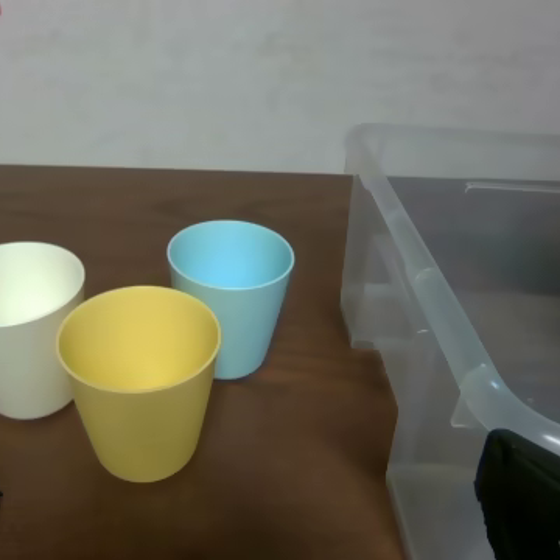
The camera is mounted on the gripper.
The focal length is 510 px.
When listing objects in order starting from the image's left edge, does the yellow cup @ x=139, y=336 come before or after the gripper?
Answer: before
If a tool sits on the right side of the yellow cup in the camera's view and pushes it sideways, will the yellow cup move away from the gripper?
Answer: yes
